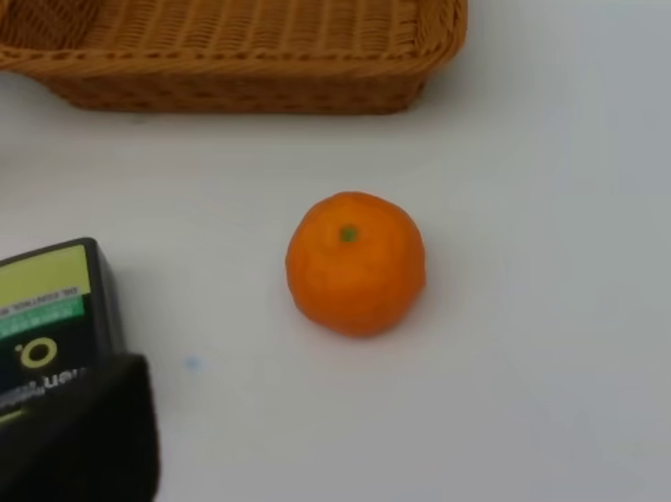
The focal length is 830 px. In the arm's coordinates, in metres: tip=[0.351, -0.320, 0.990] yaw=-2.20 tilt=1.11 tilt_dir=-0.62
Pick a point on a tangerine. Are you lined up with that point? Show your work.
Tangerine: pixel (357, 263)
Where the gripper would land if lowered straight down: below the picture
Offset right in the picture ~ -0.048 m
Offset up in the picture ~ 0.179 m
Picture right, in the arm's axes = (cos(yaw), sin(yaw)) = (cos(-2.20), sin(-2.20)) = (-0.589, -0.808)
Picture up, in the arm's axes = (-sin(yaw), cos(yaw)) = (0.808, -0.589)
Move = offset right * picture right + offset up * picture up = -0.048 * (-0.589, -0.808) + 0.179 * (0.808, -0.589) = (0.173, -0.067) m
Goal = tip + move = (0.351, -0.320) + (0.173, -0.067) = (0.524, -0.387) m
Distance to move = sqrt(0.173**2 + (-0.067)**2) = 0.186 m
Lined up (within 0.02 m)? 0.186 >= 0.02, so no
